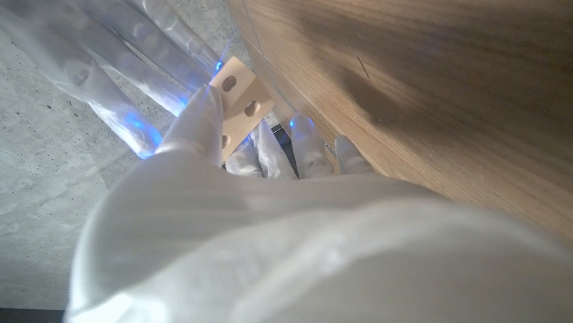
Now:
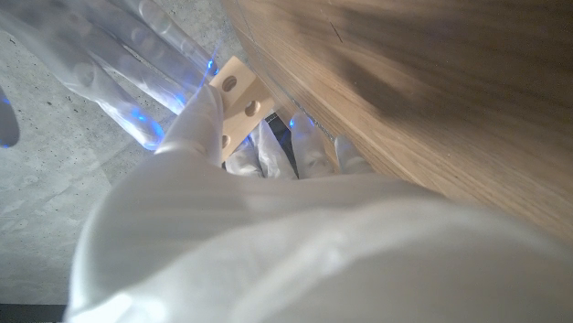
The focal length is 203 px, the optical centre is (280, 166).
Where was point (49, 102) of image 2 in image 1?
[49, 106]
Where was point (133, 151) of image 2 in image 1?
[133, 157]
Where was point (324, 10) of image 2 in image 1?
[351, 43]
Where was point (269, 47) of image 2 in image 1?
[279, 64]
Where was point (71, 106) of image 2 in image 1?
[72, 111]
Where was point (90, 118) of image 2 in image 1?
[90, 123]
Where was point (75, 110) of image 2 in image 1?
[75, 114]
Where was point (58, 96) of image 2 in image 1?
[59, 100]
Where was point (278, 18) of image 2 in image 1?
[293, 40]
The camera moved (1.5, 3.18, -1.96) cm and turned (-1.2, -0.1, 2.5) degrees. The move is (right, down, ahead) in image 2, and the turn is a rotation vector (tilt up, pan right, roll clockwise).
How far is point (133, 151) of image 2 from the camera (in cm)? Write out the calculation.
Match in image 1: (133, 157)
Lens distortion: small
Corrected for the turn = (133, 157) rotated by (1.2, 0.1, -2.5) degrees = (133, 159)
Disparity in y = 159 - 151 = 8 px, too small to triangulate
Depth ~ 79.8 cm
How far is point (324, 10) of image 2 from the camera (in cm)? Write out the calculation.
Match in image 1: (351, 43)
Lens distortion: small, but non-square pixels can throw off triangulation
Depth ~ 19.2 cm
